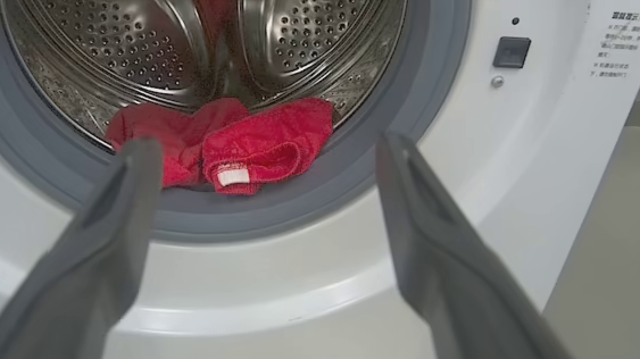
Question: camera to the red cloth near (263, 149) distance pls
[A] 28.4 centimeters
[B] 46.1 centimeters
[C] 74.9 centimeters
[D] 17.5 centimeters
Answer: B

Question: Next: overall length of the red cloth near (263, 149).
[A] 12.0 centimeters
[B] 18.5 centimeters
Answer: A

